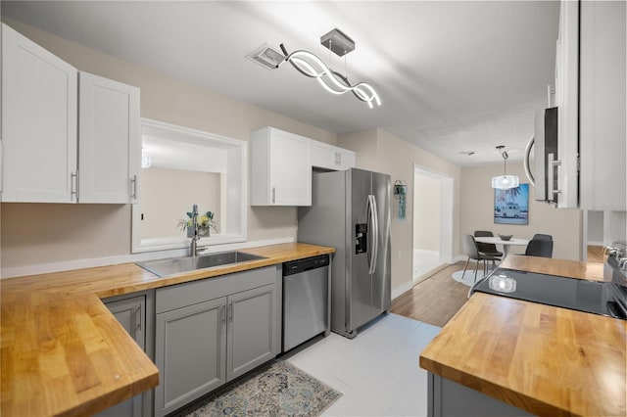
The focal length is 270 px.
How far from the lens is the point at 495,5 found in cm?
148

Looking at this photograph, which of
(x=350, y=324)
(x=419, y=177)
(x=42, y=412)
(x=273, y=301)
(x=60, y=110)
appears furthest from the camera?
(x=419, y=177)

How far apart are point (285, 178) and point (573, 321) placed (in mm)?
2353

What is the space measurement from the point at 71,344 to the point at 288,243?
7.94 feet

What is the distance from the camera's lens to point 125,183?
1.81 meters

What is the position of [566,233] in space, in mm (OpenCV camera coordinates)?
(5491, 542, 5898)

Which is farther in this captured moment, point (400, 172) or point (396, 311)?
point (400, 172)

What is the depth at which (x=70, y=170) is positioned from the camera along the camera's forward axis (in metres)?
1.54

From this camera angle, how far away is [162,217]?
6223 millimetres

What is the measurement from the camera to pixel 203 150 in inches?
166

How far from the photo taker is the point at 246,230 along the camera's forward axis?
288cm

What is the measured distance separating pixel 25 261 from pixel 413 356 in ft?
9.88

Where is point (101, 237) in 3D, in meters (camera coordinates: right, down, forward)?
(-1.53, 0.21, 1.96)

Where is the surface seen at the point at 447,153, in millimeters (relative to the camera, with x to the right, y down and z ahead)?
(2629, -1088, 5348)

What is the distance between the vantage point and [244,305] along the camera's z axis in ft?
6.86

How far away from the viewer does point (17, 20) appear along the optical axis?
5.40ft

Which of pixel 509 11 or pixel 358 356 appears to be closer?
pixel 509 11

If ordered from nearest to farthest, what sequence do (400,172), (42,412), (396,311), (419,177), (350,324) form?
(42,412) < (350,324) < (396,311) < (400,172) < (419,177)

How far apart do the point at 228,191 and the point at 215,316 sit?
1.47 meters

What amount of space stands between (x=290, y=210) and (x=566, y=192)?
2.68m

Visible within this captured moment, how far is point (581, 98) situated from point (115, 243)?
269 cm

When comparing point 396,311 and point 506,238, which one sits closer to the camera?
point 396,311

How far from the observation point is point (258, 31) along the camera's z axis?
5.68 ft
